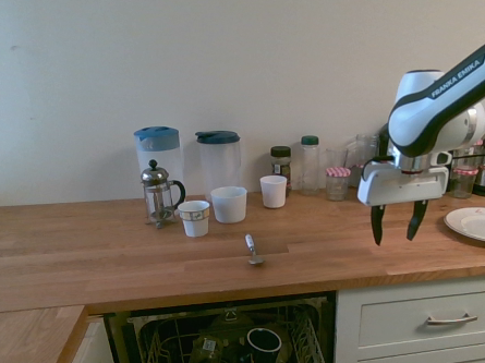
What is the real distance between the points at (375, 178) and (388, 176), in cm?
2.9
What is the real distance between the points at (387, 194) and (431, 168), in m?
0.10
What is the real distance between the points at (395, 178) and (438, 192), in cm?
11.8
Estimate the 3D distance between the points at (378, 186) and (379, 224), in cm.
8.7
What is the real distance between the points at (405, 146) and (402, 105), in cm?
6.6
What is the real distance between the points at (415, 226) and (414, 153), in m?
0.27
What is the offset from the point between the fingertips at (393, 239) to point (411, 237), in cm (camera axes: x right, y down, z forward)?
4.0, -0.5, 0.6
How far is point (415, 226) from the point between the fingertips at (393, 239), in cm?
5.4
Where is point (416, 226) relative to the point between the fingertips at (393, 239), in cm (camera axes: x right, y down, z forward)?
4.8, -2.8, -0.7
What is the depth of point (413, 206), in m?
0.94
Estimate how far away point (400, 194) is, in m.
0.89
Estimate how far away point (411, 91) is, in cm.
78.5
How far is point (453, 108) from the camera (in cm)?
63.9
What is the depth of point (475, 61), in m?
0.60
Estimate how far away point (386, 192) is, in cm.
87.1
